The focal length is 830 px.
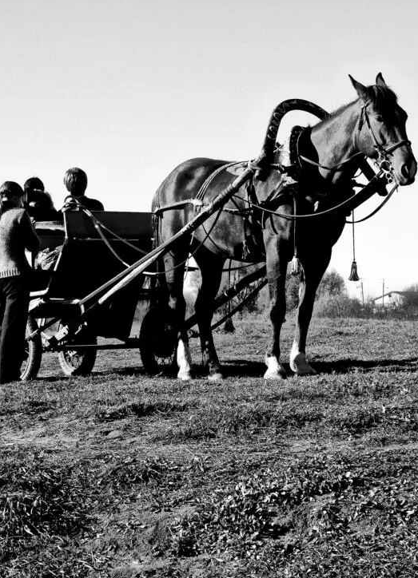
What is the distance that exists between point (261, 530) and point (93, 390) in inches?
156

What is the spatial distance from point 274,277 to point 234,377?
1.28 m

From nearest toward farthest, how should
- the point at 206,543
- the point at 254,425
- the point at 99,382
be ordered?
the point at 206,543 → the point at 254,425 → the point at 99,382

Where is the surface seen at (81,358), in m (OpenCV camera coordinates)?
(-1.53, 0.84, 9.88)

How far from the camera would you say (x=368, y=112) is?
23.9 ft

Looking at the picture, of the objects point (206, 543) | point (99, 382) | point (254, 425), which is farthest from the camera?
point (99, 382)

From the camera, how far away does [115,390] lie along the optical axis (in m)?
7.41

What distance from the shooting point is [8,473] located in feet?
14.8

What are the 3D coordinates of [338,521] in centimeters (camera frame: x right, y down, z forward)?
(61, 110, 389)

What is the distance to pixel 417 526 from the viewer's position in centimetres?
377

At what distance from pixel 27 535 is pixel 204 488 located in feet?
3.06

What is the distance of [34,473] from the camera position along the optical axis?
452 cm

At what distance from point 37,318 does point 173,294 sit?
5.37ft

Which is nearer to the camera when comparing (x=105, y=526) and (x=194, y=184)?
(x=105, y=526)

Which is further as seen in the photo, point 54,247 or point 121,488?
point 54,247

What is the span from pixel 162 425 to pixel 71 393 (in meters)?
1.85

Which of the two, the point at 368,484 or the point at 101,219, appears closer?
the point at 368,484

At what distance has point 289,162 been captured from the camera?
302 inches

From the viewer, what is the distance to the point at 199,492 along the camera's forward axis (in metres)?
4.32

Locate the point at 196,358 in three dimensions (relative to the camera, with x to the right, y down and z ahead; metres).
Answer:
(-0.17, 0.94, 11.10)

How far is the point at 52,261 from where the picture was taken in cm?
931

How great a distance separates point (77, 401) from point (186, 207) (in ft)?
10.4

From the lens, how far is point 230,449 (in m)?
5.13
